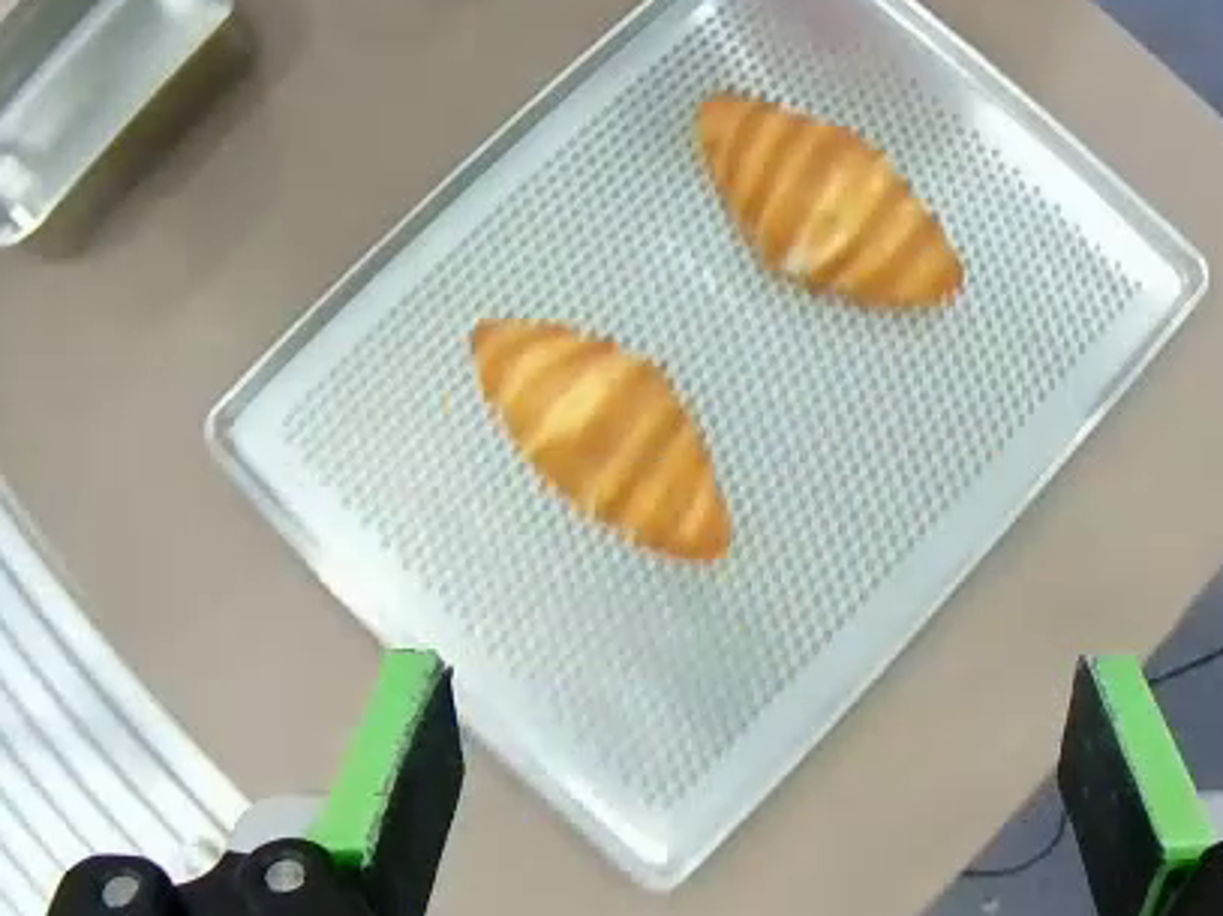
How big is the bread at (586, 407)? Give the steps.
Physical size ≈ 13.9 cm
Edges: (500, 321), (725, 546)
Size in the image = sqrt((725 - 500)^2 + (546 - 321)^2) = 318 px
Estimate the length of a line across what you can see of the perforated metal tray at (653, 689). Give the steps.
Physical size ≈ 30.9 cm
Edges: (477, 153), (946, 597)
Size in the image = sqrt((946 - 477)^2 + (597 - 153)^2) = 646 px
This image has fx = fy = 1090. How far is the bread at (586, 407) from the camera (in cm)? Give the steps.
Depth = focal length * physical size / size in the image = 1090 * 13.9 / 318 = 47.6 cm
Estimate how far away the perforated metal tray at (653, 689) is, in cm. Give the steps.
Depth = focal length * physical size / size in the image = 1090 * 30.9 / 646 = 52.1 cm
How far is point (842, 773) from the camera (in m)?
0.473
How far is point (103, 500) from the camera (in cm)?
47.3
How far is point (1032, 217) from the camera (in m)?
0.533
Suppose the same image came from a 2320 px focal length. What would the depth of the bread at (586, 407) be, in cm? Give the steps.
Depth = focal length * physical size / size in the image = 2320 * 13.9 / 318 = 101.4 cm
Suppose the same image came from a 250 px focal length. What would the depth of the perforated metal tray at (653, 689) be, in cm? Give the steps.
Depth = focal length * physical size / size in the image = 250 * 30.9 / 646 = 12.0 cm
